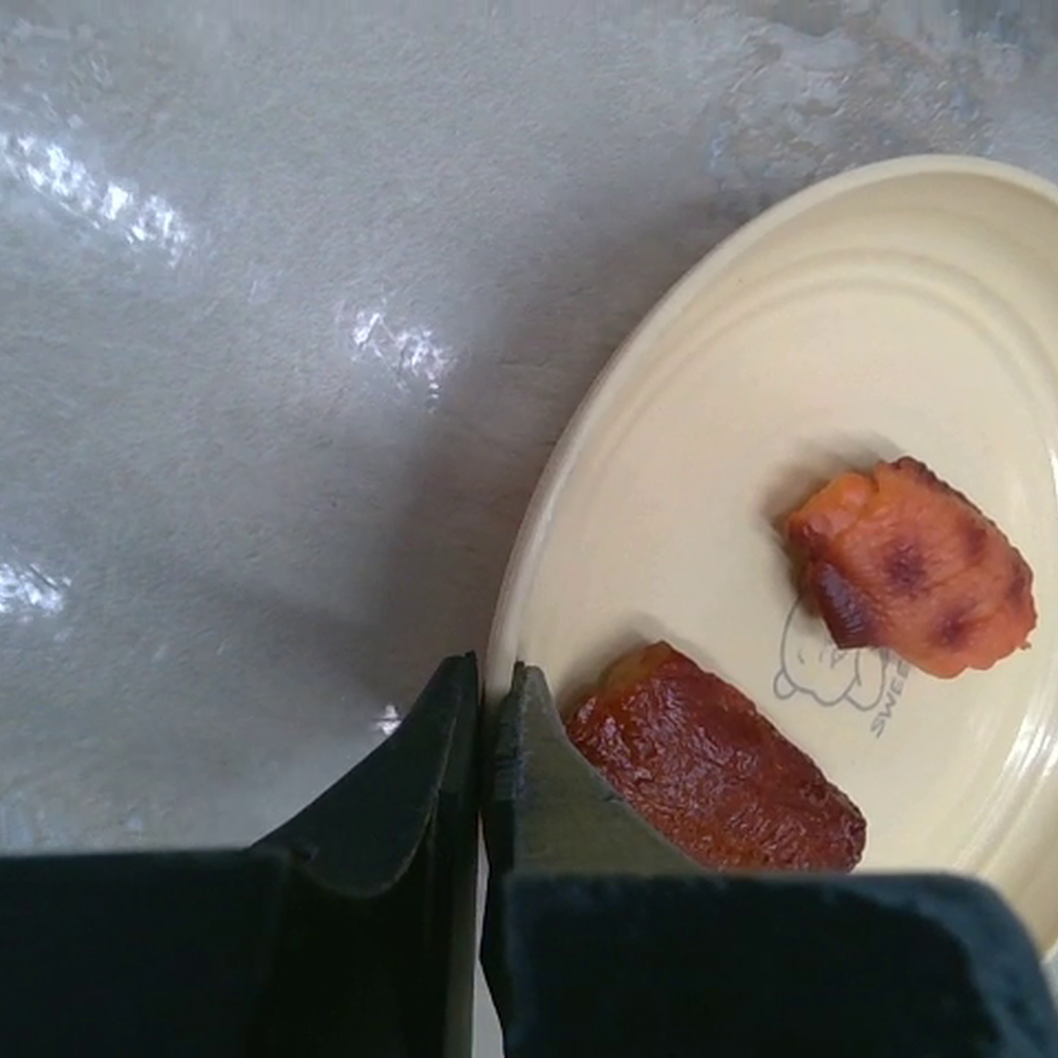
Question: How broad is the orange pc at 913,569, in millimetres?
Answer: Around 43 millimetres

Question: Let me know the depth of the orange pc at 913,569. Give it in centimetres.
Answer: Around 17.4 centimetres

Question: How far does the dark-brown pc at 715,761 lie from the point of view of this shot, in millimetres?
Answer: Around 158 millimetres

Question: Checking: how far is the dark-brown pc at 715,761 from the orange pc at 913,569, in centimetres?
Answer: Around 5.8 centimetres

